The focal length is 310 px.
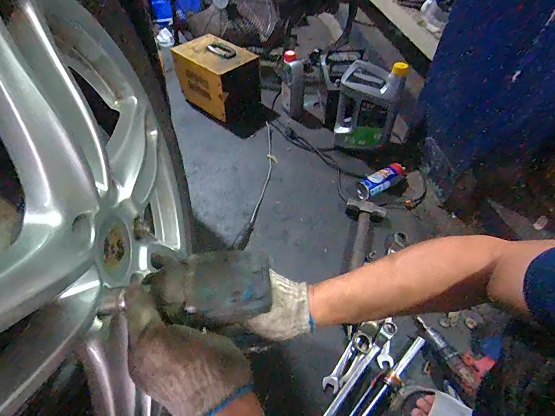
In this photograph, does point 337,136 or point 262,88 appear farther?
point 262,88

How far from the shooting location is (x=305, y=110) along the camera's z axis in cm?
139.6

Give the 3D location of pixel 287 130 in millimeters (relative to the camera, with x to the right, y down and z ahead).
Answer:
(41, -320, 1264)

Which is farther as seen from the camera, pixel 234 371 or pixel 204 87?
pixel 204 87

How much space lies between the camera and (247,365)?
29.1 centimetres

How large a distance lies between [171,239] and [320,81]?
1019mm

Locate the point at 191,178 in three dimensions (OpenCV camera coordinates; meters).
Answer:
(-0.305, -0.106, 1.096)

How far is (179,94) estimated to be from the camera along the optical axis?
1.38 metres

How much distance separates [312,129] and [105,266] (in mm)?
1095

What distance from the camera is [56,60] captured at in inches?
10.51

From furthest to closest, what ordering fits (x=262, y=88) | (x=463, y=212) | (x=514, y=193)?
(x=262, y=88) > (x=463, y=212) > (x=514, y=193)

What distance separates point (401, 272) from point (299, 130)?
3.390ft

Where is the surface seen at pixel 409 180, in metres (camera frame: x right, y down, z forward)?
(0.445, -0.094, 1.043)

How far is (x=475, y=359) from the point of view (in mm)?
667

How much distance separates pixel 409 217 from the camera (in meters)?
0.99

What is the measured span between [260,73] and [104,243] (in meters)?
1.16

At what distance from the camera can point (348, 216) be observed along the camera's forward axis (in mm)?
961

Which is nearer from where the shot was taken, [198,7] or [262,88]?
[262,88]

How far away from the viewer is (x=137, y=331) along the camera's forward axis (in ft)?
0.85

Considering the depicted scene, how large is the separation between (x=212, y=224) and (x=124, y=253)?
598 millimetres

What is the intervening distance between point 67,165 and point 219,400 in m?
0.23

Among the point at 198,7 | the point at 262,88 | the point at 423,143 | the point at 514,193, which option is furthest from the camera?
the point at 198,7

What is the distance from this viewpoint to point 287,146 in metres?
1.20
